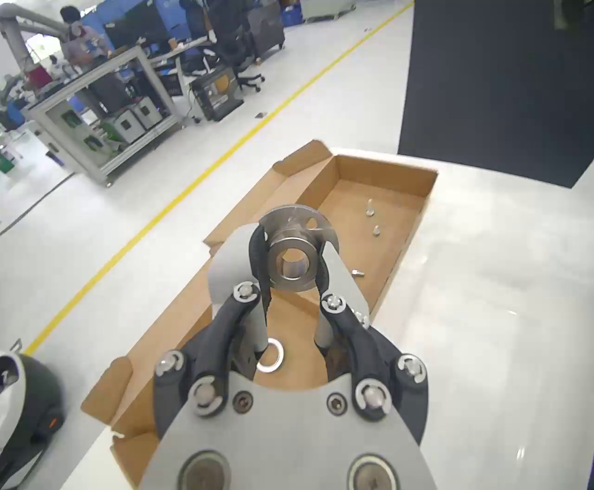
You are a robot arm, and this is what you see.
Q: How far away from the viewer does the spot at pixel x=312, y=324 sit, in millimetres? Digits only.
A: 366
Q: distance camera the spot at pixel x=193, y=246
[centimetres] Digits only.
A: 158.3
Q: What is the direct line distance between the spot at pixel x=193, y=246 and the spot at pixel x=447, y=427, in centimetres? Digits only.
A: 161.4
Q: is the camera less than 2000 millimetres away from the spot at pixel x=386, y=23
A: No.
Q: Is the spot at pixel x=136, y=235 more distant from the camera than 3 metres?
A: No.
